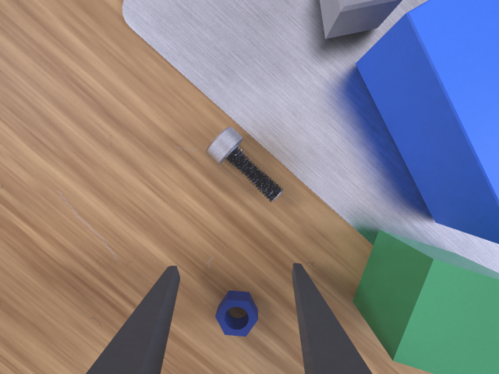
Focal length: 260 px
**On which side, left or right, of the fingers is the block at pixel [444, 107]?**
right

**By how much should the gripper move forward to bring its tips level with the bolt at pixel [231, 153] (centimetres)? Leave out the unit.**
2.4

**is the gripper right of the cube at pixel [430, 307]
Yes or no?**
No

**Is the gripper lined up with point [390, 167] to within 3 cm? Yes or no?**
No

**Which is closer to the manipulator's fingertips, point [112, 142] or the nut at pixel [232, 322]?**
nut at pixel [232, 322]

**How far away along the pointing direction is the block at pixel [444, 107] from the gripper fingertips (centimetres)? Leave out the unit.**
0.6

**how much to nudge the hand left or right for the bolt at pixel [231, 153]
I need it in centimetres. Leave out the unit. Use signs: + is right.**
-0.1

**Suppose you drive the end effector forward by 8 cm. Would you still come up short of point [3, 169]? Yes or no?**
No

